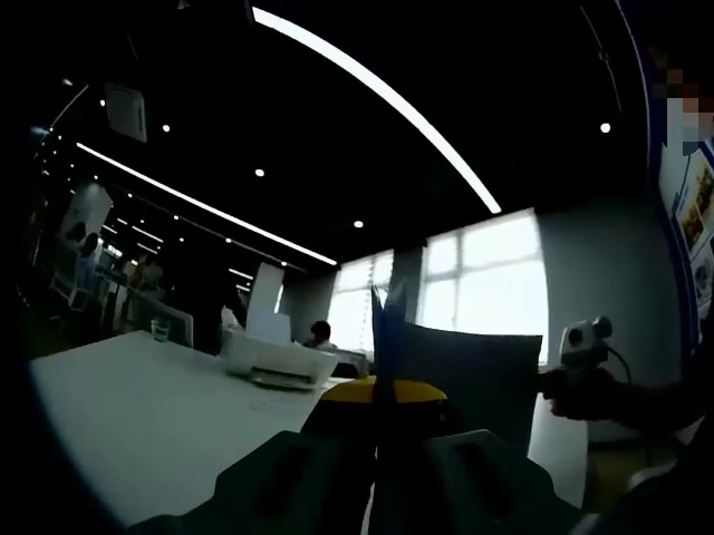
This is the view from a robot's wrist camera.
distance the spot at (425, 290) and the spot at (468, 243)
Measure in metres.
~0.89 metres

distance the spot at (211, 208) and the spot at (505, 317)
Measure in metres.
~4.73 metres

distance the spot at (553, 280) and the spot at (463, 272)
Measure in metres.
~1.21 metres

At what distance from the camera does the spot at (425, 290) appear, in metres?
~3.31 metres

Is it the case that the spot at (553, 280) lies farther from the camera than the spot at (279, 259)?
no

